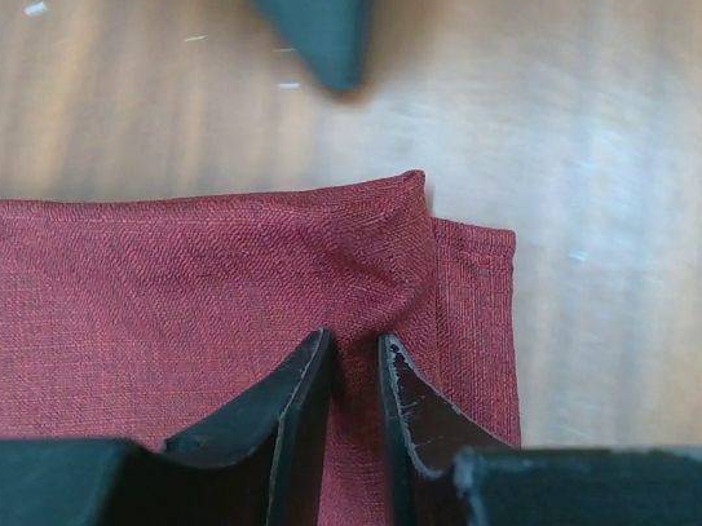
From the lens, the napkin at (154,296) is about 16.7 centimeters away.
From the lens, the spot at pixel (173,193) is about 17.7 centimeters away.
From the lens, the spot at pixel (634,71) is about 14.8 centimeters away.
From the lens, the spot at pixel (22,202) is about 17.8 centimeters away.
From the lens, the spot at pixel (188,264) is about 16.1 centimeters away.
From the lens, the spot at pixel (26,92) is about 18.7 centimeters away.
